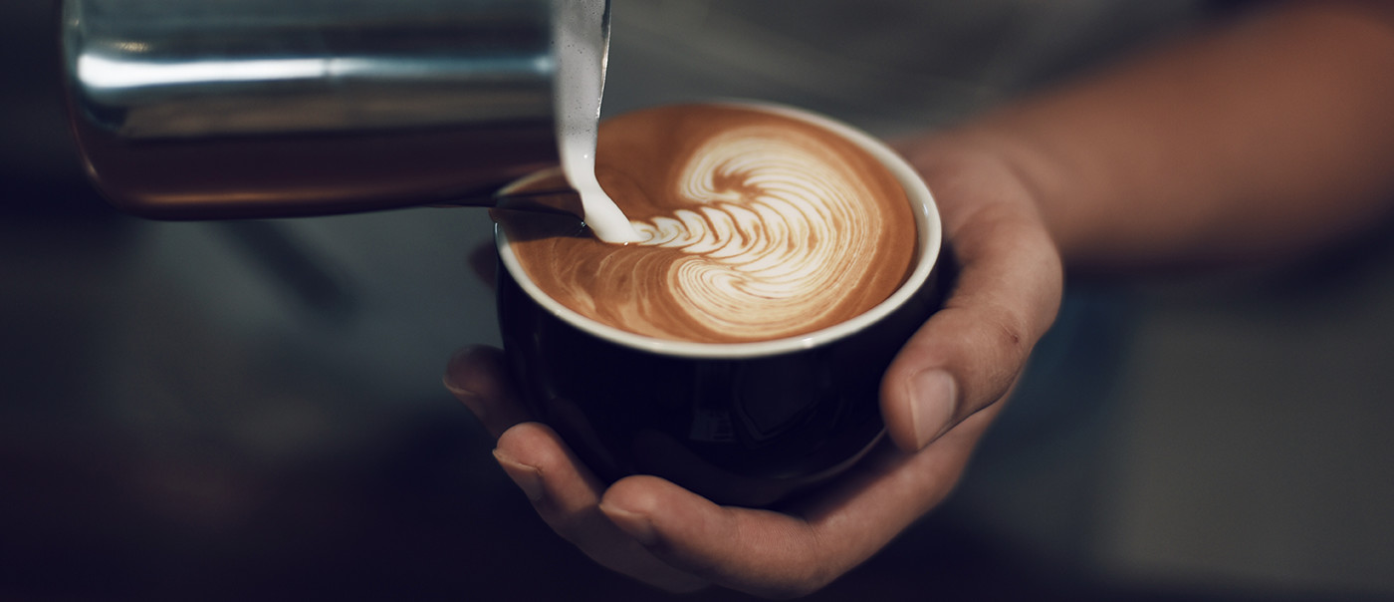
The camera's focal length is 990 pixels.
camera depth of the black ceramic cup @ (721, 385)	21 cm
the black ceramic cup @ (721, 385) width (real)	9 cm
